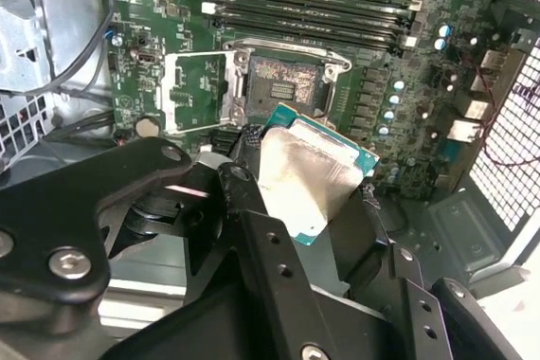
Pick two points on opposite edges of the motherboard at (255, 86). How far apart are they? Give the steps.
Actual span ≈ 29.3 cm
Endpoints: (113, 86), (474, 86)
Span in pixels = 474 − 113 = 361 px
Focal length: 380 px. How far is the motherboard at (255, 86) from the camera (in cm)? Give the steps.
Distance from the camera = focal length × actual span / span in pixels = 380 × 29.3 / 361 = 30.8 cm
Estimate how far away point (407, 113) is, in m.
0.322
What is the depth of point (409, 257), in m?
0.118
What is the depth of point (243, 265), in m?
0.081
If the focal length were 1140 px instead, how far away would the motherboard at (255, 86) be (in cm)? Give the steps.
Distance from the camera = focal length × actual span / span in pixels = 1140 × 29.3 / 361 = 92.5 cm
